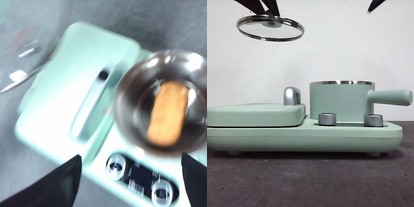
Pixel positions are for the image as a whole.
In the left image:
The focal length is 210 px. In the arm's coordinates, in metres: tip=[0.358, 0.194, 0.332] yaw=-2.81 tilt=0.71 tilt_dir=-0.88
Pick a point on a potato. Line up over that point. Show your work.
Potato: pixel (168, 112)
Going straight down, the gripper lands at: (172, 168)
Offset right in the picture ≈ 0.007 m
Offset up in the picture ≈ 0.070 m
Picture right, in the arm's axes = (cos(yaw), sin(yaw)) = (cos(-2.81), sin(-2.81)) = (-0.946, -0.326)
Picture up, in the arm's axes = (-sin(yaw), cos(yaw)) = (0.326, -0.946)
Move = offset right × picture right + offset up × picture up = 0.007 × (-0.946, -0.326) + 0.070 × (0.326, -0.946) = (0.016, -0.069) m
Goal = tip + move = (0.358, 0.194) + (0.016, -0.069) = (0.374, 0.125) m
Distance to move = √(0.016² + (-0.069)²) = 0.071 m
Lined up before the move (within 0.02 m)? 0.071 ≥ 0.02, so no
